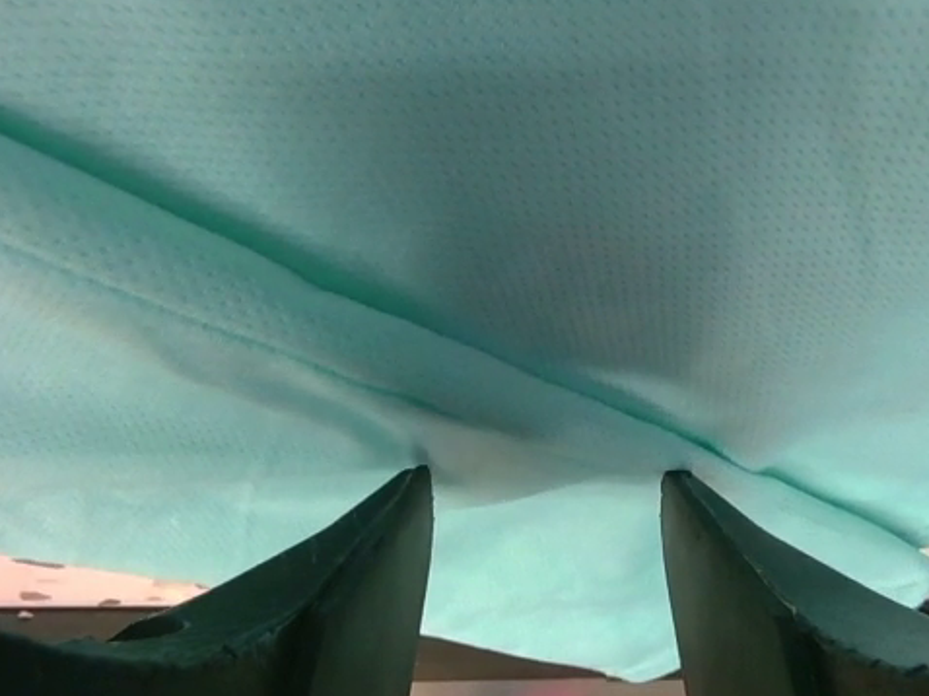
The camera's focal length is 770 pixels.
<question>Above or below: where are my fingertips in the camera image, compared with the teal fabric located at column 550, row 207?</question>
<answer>The fingertips appear below the teal fabric located at column 550, row 207 in the camera image.</answer>
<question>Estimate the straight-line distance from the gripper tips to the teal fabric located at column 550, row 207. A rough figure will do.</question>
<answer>Around 0.07 m to the teal fabric located at column 550, row 207.</answer>
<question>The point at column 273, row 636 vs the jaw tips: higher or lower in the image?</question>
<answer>The point at column 273, row 636 is lower in the image.</answer>
